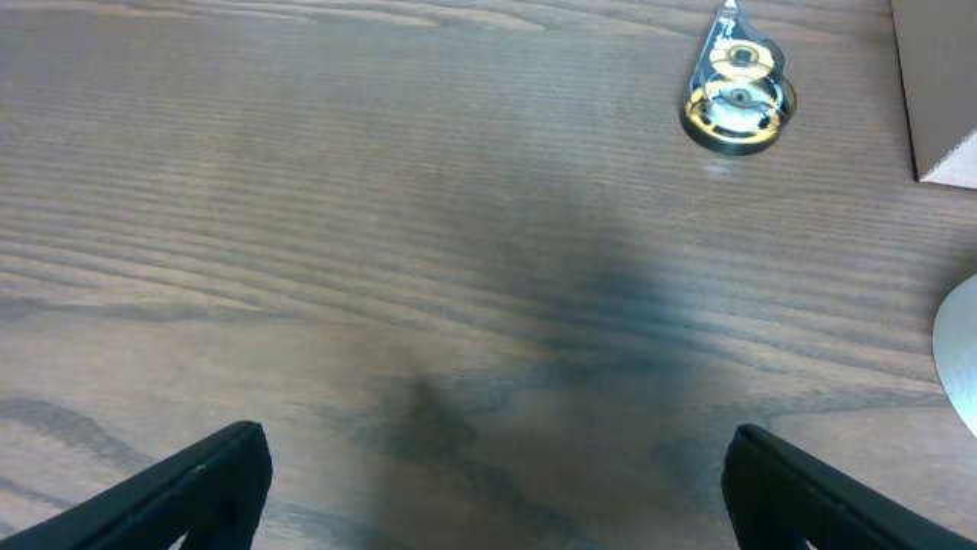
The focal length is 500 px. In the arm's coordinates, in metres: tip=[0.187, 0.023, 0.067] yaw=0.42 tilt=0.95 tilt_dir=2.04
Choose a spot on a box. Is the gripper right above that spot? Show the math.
Box: at (938, 109)
Where the gripper would land: (505, 490)
Gap right in the picture ≈ 0.181 m
Gap up in the picture ≈ 0.143 m
Picture right, in the arm's axes = (cos(yaw), sin(yaw)) = (cos(0.42), sin(0.42)) = (0.913, 0.408)
Picture up, in the arm's axes = (-sin(yaw), cos(yaw)) = (-0.408, 0.913)
Move = gap right × picture right + gap up × picture up = 0.181 × (0.913, 0.408) + 0.143 × (-0.408, 0.913) = (0.107, 0.204) m
Target = tip + move = (0.187, 0.023) + (0.107, 0.204) = (0.294, 0.227) m
Length of the move = √(0.107² + 0.204²) = 0.230 m
Lined up (within 0.02 m)? 0.230 ≥ 0.02, so no
